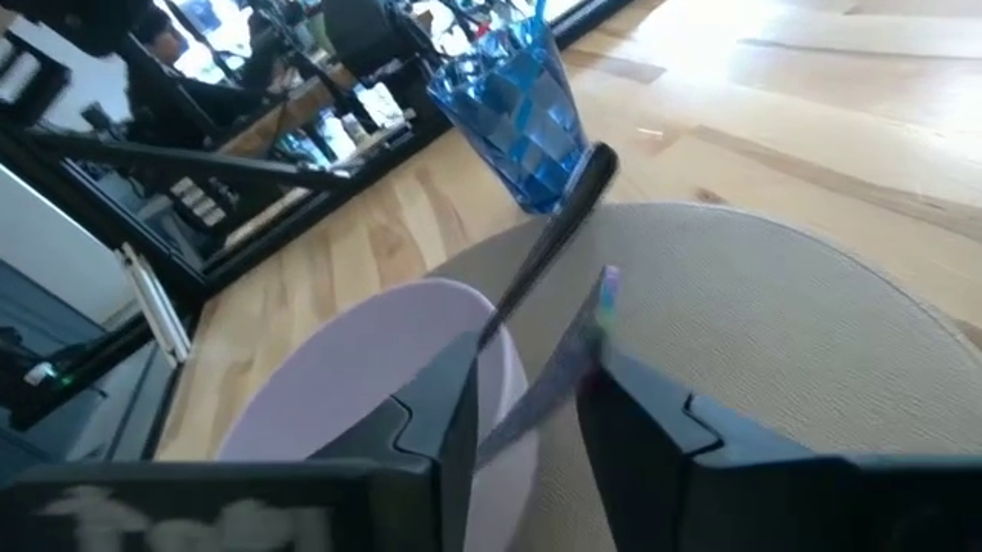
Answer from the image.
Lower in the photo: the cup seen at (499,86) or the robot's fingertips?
the robot's fingertips
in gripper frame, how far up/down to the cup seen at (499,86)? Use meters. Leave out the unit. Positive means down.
-0.054
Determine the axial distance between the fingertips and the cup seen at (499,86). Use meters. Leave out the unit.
0.219
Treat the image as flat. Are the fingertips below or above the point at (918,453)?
above
